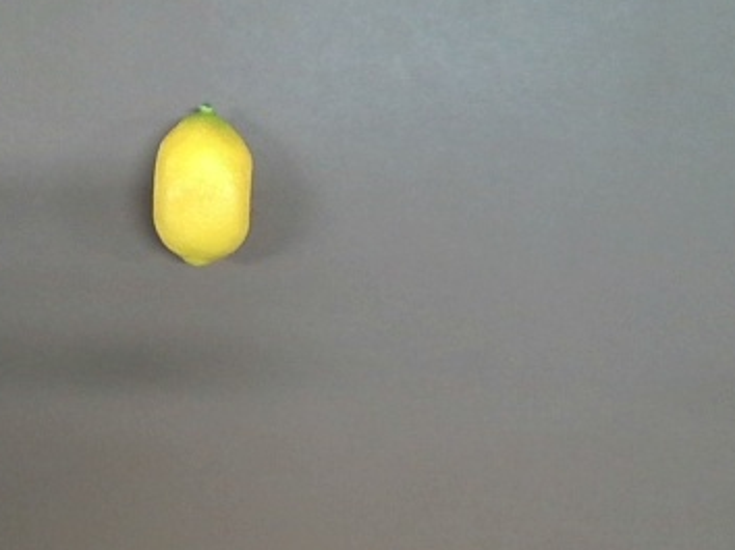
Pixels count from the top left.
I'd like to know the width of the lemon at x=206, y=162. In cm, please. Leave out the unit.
5.5

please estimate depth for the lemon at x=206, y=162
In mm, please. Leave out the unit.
454

